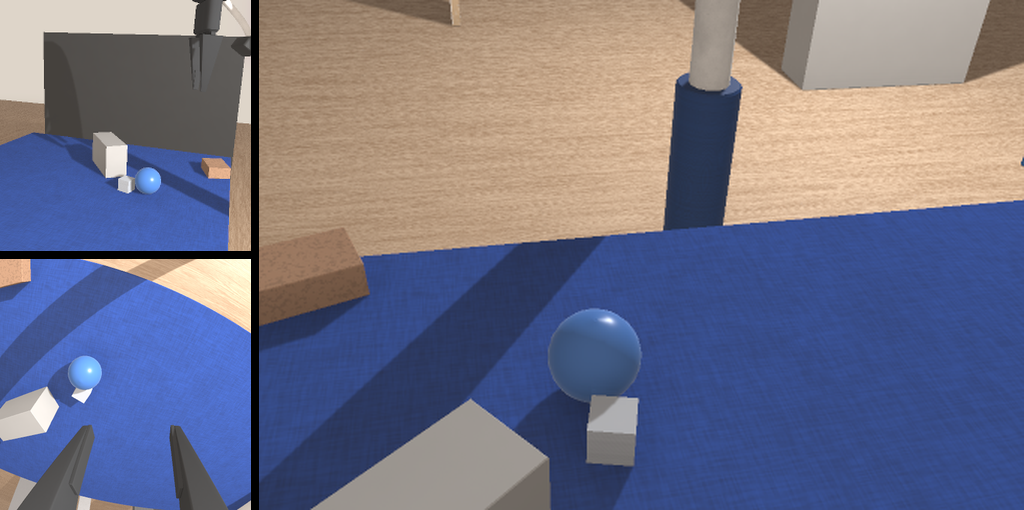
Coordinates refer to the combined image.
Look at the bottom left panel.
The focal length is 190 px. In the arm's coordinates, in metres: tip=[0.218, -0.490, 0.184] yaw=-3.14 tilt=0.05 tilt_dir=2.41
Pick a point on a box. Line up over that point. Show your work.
Box: pixel (9, 270)
Where the gripper would land: (136, 325)
Offset right in the picture ≈ -0.230 m
Offset up in the picture ≈ 0.145 m
Picture right, in the arm's axes = (cos(yaw), sin(yaw)) = (cos(-3.14), sin(-3.14)) = (-1.000, -0.002)
Picture up, in the arm's axes = (-sin(yaw), cos(yaw)) = (0.002, -1.000)
Move = offset right · picture right + offset up · picture up = -0.230 · (-1.000, -0.002) + 0.145 · (0.002, -1.000) = (0.230, -0.145) m
New position = tip + move = (0.218, -0.490) + (0.230, -0.145) = (0.448, -0.635) m
Distance to move = √(0.230² + (-0.145)²) = 0.272 m
Lined up before moving (within 0.02 m)? 0.272 ≥ 0.02, so no
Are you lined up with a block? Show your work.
Block: pixel (25, 415)
Where the gripper would land: (136, 325)
Offset right in the picture ≈ -0.233 m
Offset up in the picture ≈ -0.138 m
Picture right, in the arm's axes = (cos(yaw), sin(yaw)) = (cos(-3.14), sin(-3.14)) = (-1.000, -0.002)
Picture up, in the arm's axes = (-sin(yaw), cos(yaw)) = (0.002, -1.000)
Move = offset right · picture right + offset up · picture up = -0.233 · (-1.000, -0.002) + (-0.138) · (0.002, -1.000) = (0.233, 0.138) m
New position = tip + move = (0.218, -0.490) + (0.233, 0.138) = (0.451, -0.352) m
Distance to move = √(0.233² + 0.138²) = 0.271 m
Lined up (within 0.02 m)? 0.271 ≥ 0.02, so no
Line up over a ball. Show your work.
Ball: pixel (84, 372)
Where the gripper would land: (136, 325)
Offset right in the picture ≈ -0.092 m
Offset up in the picture ≈ -0.066 m
Picture right, in the arm's axes = (cos(yaw), sin(yaw)) = (cos(-3.14), sin(-3.14)) = (-1.000, -0.002)
Picture up, in the arm's axes = (-sin(yaw), cos(yaw)) = (0.002, -1.000)
Move = offset right · picture right + offset up · picture up = -0.092 · (-1.000, -0.002) + (-0.066) · (0.002, -1.000) = (0.092, 0.066) m
New position = tip + move = (0.218, -0.490) + (0.092, 0.066) = (0.310, -0.424) m
Distance to move = √(0.092² + 0.066²) = 0.113 m
Lined up before moving (within 0.02 m)? 0.113 ≥ 0.02, so no
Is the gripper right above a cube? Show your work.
Cube: pixel (81, 394)
Where the gripper would land: (136, 325)
Offset right in the picture ≈ -0.119 m
Offset up in the picture ≈ -0.131 m
Picture right, in the arm's axes = (cos(yaw), sin(yaw)) = (cos(-3.14), sin(-3.14)) = (-1.000, -0.002)
Picture up, in the arm's axes = (-sin(yaw), cos(yaw)) = (0.002, -1.000)
Move = offset right · picture right + offset up · picture up = -0.119 · (-1.000, -0.002) + (-0.131) · (0.002, -1.000) = (0.119, 0.131) m
New position = tip + move = (0.218, -0.490) + (0.119, 0.131) = (0.337, -0.359) m
Distance to move = √(0.119² + 0.131²) = 0.177 m
Lined up (within 0.02 m)? 0.177 ≥ 0.02, so no
